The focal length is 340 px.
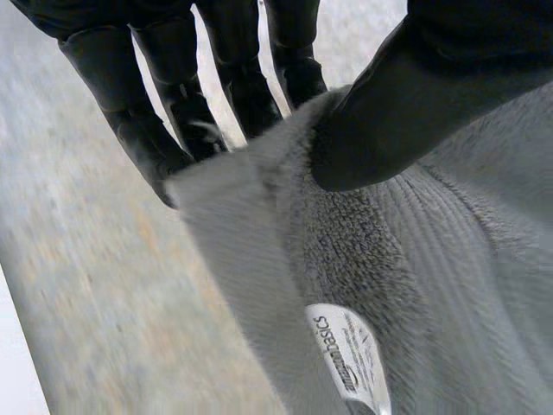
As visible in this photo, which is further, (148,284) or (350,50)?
(350,50)

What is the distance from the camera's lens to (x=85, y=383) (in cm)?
49.5

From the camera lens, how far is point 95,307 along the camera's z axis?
20.77 inches

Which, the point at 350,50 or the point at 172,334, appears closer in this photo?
the point at 172,334

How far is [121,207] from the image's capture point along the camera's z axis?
0.57 metres

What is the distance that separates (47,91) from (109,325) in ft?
1.45

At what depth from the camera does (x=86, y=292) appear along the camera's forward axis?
0.53 metres

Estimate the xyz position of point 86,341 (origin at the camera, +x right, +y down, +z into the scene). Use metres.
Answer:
(-0.290, 0.199, 0.513)

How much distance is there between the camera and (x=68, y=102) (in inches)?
24.33

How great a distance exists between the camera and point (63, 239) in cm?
55.1

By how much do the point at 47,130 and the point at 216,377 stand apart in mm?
515

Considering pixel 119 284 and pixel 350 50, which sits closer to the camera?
pixel 119 284

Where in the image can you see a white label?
(349, 355)

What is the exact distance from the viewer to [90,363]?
504mm

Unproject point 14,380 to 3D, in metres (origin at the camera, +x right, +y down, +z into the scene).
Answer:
(-0.375, 0.243, 0.480)

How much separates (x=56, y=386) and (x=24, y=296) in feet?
0.48

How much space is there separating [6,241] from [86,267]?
138mm

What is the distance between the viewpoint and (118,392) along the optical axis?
0.49 m

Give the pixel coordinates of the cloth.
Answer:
[415,285]
